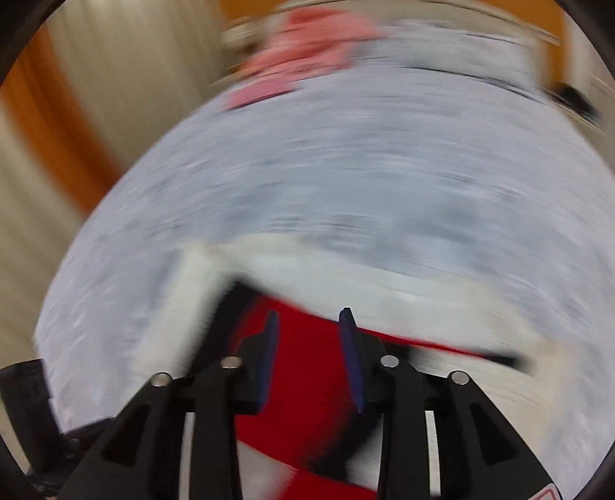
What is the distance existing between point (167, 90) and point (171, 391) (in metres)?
1.82

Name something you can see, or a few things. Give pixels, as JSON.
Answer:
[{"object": "pink clothes", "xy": [304, 50]}, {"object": "curtain", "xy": [96, 96]}]

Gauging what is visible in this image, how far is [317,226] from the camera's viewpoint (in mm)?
300

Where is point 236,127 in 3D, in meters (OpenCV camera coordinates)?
(-0.202, -0.368, 0.573)

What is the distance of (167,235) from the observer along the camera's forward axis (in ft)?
1.22

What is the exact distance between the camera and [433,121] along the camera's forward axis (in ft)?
1.33

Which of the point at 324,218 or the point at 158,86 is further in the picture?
the point at 158,86

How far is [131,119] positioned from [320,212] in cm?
151.3

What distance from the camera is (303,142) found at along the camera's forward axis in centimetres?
43.5

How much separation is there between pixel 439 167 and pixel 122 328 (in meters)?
0.57

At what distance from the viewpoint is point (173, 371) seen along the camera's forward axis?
0.22 metres

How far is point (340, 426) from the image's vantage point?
161mm

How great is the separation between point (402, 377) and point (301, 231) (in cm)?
24.7

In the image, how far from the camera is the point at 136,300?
0.30m

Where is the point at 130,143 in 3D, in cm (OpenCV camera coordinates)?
(-110.0, -71.0, 102.9)

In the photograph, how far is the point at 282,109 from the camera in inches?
22.68

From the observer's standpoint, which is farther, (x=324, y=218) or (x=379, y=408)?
(x=324, y=218)

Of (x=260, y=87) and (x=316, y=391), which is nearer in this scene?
(x=316, y=391)
